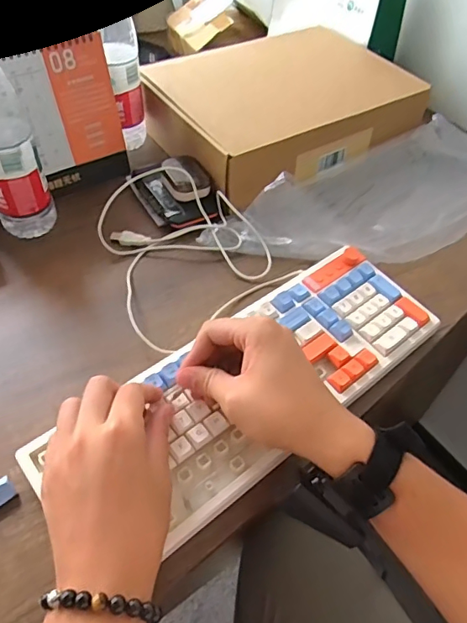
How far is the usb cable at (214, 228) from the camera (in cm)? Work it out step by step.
Opposite edges: (129, 322), (262, 238)
Physical size ≈ 18.6 cm
Apparent size = √((262 − 129)² + (322 − 238)²) = 157 px
Focal length ≈ 490 px
Distance = focal length × physical size ÷ apparent size = 490 × 18.6 ÷ 157 = 58.1 cm
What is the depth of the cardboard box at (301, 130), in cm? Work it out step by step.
Opposite edges: (158, 145), (428, 83)
Physical size ≈ 41.4 cm
Apparent size = √((428 − 158)² + (145 − 83)²) = 277 px
Distance = focal length × physical size ÷ apparent size = 490 × 41.4 ÷ 277 = 73.2 cm
